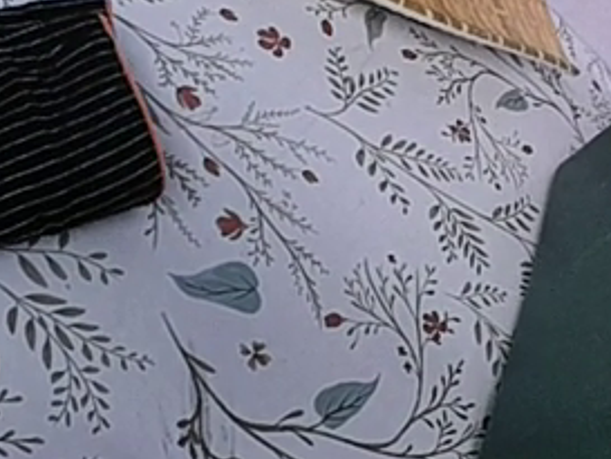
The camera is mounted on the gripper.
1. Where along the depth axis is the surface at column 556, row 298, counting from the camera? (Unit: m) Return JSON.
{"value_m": 0.315}
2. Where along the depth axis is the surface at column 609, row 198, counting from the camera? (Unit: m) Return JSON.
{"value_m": 0.325}
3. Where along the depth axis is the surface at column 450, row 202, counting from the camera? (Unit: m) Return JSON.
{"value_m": 0.351}
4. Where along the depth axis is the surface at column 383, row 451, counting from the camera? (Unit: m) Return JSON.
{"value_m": 0.273}
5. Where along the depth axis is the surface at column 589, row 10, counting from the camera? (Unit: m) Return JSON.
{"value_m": 0.491}
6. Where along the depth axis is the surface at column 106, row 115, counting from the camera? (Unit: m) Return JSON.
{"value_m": 0.245}
